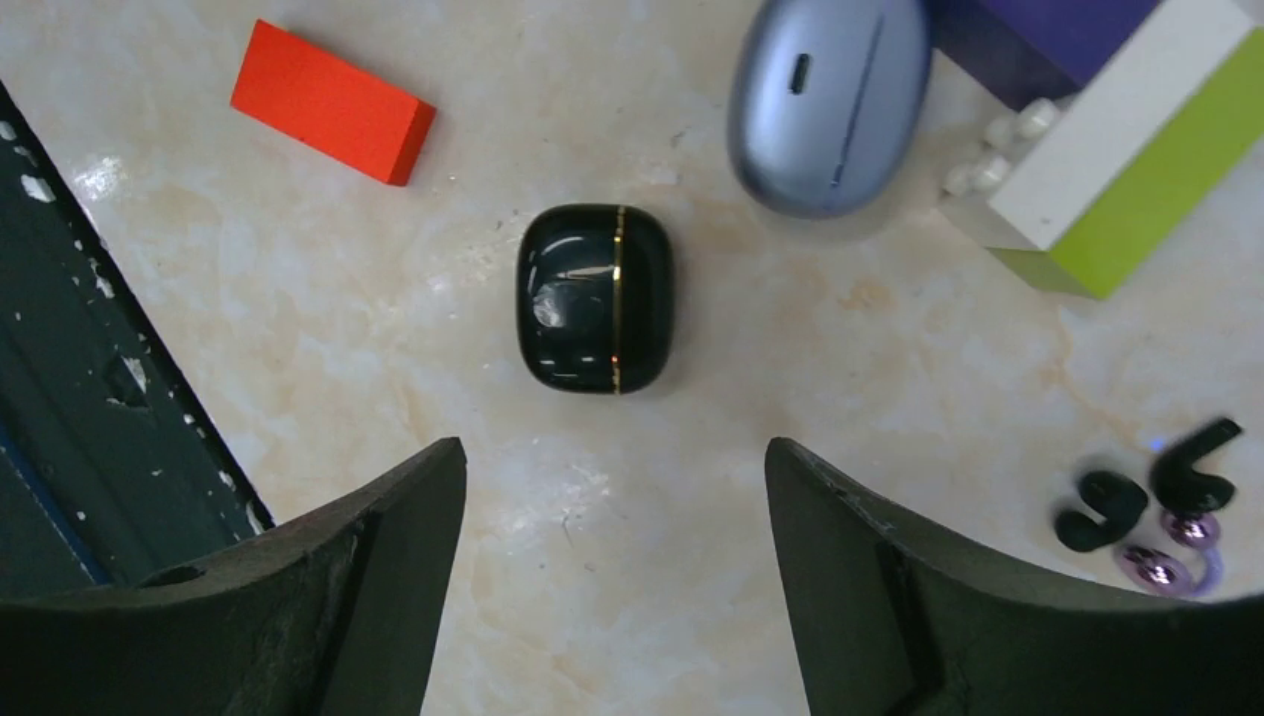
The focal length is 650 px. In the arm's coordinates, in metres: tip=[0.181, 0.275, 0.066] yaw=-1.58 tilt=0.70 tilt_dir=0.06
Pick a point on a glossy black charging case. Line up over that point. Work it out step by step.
Glossy black charging case: pixel (593, 299)
Spot straight below the gripper: (627, 398)
Gap right in the image ≈ -0.007 m
Gap up in the image ≈ 0.033 m
Image right, in the arm's axes = (cos(yaw), sin(yaw)) = (cos(-1.58), sin(-1.58)) = (-0.009, -1.000)
Image up, in the arm's axes = (-sin(yaw), cos(yaw)) = (1.000, -0.009)
Move = gap right * image right + gap up * image up = -0.007 * (-0.009, -1.000) + 0.033 * (1.000, -0.009) = (0.033, 0.007) m
Goal = tip + move = (0.181, 0.275) + (0.033, 0.007) = (0.214, 0.282) m
Length of the move = sqrt(0.033^2 + 0.007^2) = 0.034 m
Lined up before the move (within 0.02 m)? 0.034 >= 0.02, so no
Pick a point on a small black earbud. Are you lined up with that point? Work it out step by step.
Small black earbud: pixel (1117, 498)
Spot straight below the gripper: (627, 398)
Gap right in the image ≈ 0.145 m
Gap up in the image ≈ -0.025 m
Image right, in the arm's axes = (cos(yaw), sin(yaw)) = (cos(-1.58), sin(-1.58)) = (-0.009, -1.000)
Image up, in the arm's axes = (-sin(yaw), cos(yaw)) = (1.000, -0.009)
Move = gap right * image right + gap up * image up = 0.145 * (-0.009, -1.000) + (-0.025) * (1.000, -0.009) = (-0.026, -0.145) m
Goal = tip + move = (0.181, 0.275) + (-0.026, -0.145) = (0.155, 0.130) m
Length of the move = sqrt((-0.026)^2 + (-0.145)^2) = 0.147 m
Lined up (within 0.02 m)? 0.147 >= 0.02, so no
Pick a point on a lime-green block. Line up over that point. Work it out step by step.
Lime-green block: pixel (1214, 130)
Spot straight below the gripper: (627, 398)
Gap right in the image ≈ 0.136 m
Gap up in the image ≈ 0.074 m
Image right, in the arm's axes = (cos(yaw), sin(yaw)) = (cos(-1.58), sin(-1.58)) = (-0.009, -1.000)
Image up, in the arm's axes = (-sin(yaw), cos(yaw)) = (1.000, -0.009)
Move = gap right * image right + gap up * image up = 0.136 * (-0.009, -1.000) + 0.074 * (1.000, -0.009) = (0.073, -0.137) m
Goal = tip + move = (0.181, 0.275) + (0.073, -0.137) = (0.254, 0.138) m
Length of the move = sqrt(0.073^2 + (-0.137)^2) = 0.155 m
Lined up before the move (within 0.02 m)? 0.155 >= 0.02, so no
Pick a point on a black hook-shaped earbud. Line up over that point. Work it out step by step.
Black hook-shaped earbud: pixel (1196, 492)
Spot straight below the gripper: (627, 398)
Gap right in the image ≈ 0.165 m
Gap up in the image ≈ -0.021 m
Image right, in the arm's axes = (cos(yaw), sin(yaw)) = (cos(-1.58), sin(-1.58)) = (-0.009, -1.000)
Image up, in the arm's axes = (-sin(yaw), cos(yaw)) = (1.000, -0.009)
Move = gap right * image right + gap up * image up = 0.165 * (-0.009, -1.000) + (-0.021) * (1.000, -0.009) = (-0.022, -0.165) m
Goal = tip + move = (0.181, 0.275) + (-0.022, -0.165) = (0.159, 0.110) m
Length of the move = sqrt((-0.022)^2 + (-0.165)^2) = 0.166 m
Lined up before the move (within 0.02 m)? 0.166 >= 0.02, so no
